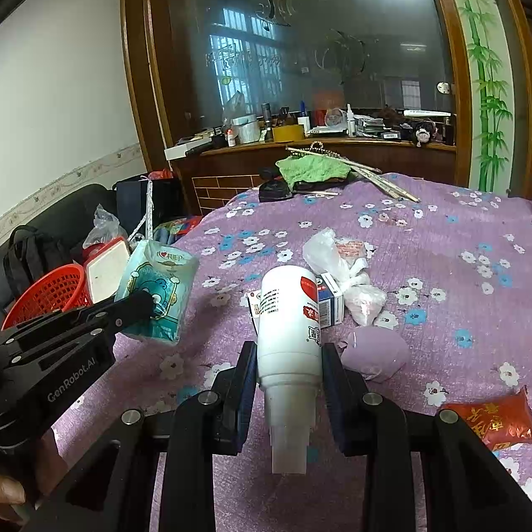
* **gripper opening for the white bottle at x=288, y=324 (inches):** 1.1
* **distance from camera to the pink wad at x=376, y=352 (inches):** 6.5
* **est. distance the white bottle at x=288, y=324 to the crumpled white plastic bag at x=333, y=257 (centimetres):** 13.1
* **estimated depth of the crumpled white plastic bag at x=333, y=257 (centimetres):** 22.8
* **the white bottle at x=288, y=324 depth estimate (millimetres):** 110
